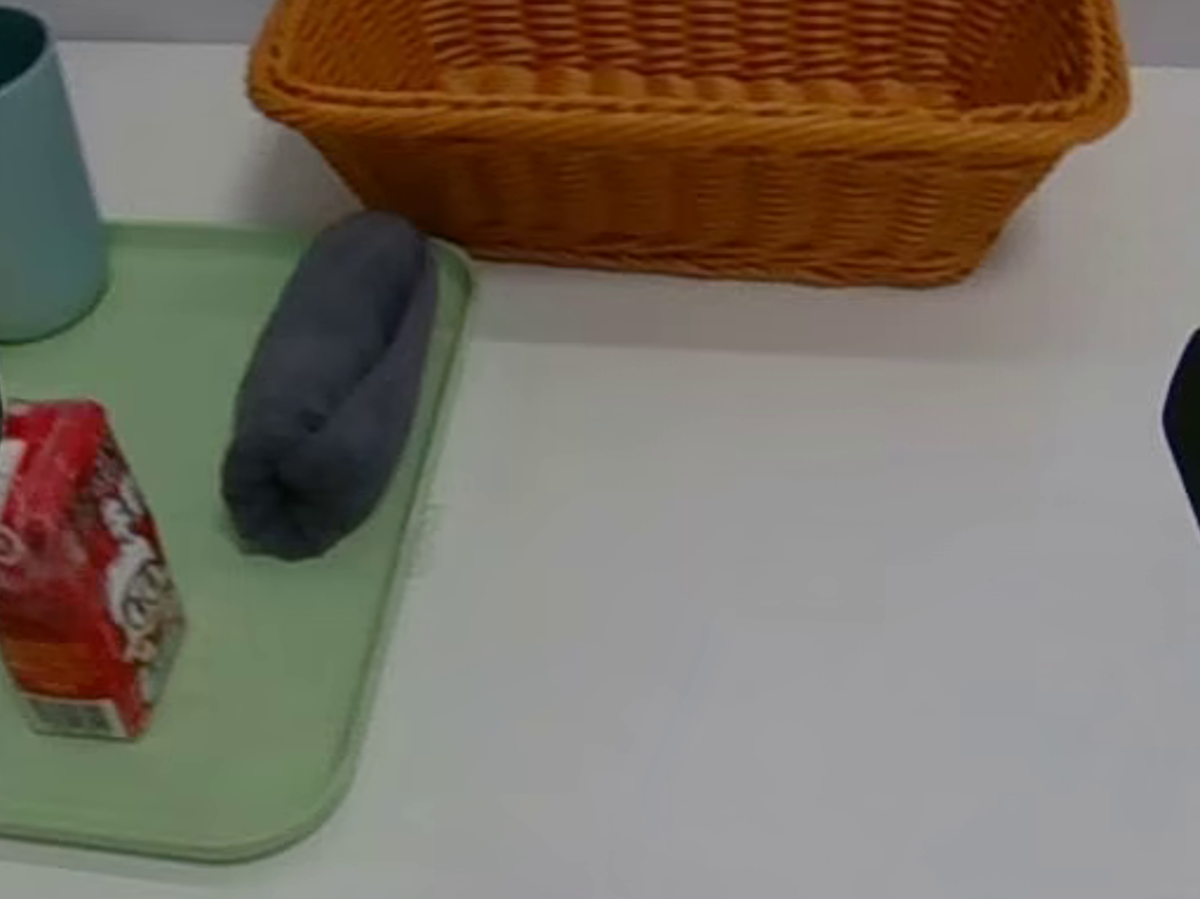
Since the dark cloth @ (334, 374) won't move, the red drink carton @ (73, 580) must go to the right in the image to meet it.
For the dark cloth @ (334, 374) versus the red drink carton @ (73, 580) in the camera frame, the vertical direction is up.
